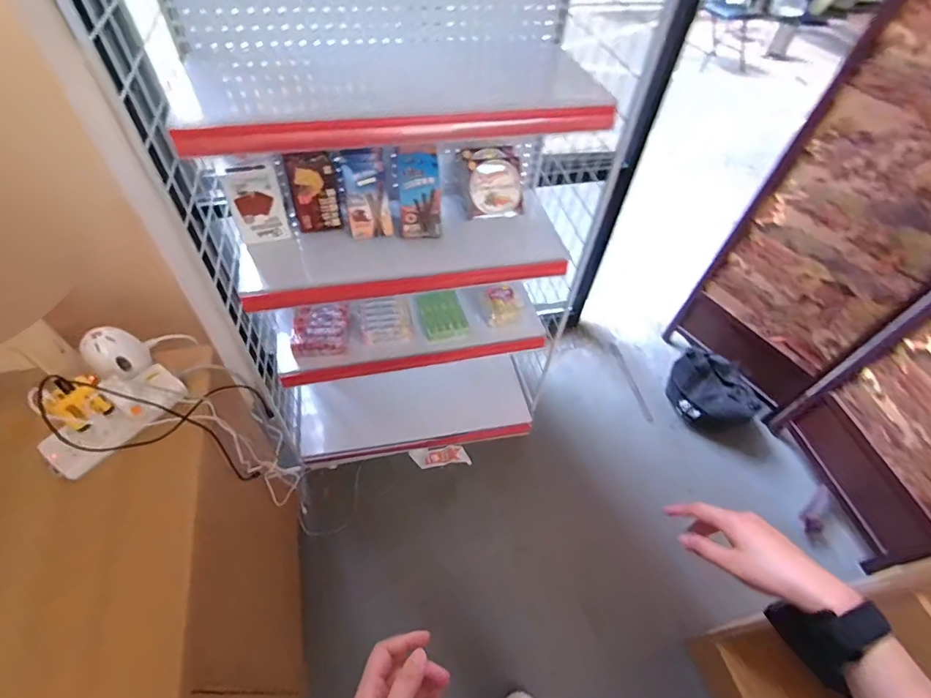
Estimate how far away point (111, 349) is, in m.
0.655
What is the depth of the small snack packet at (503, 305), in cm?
119.6
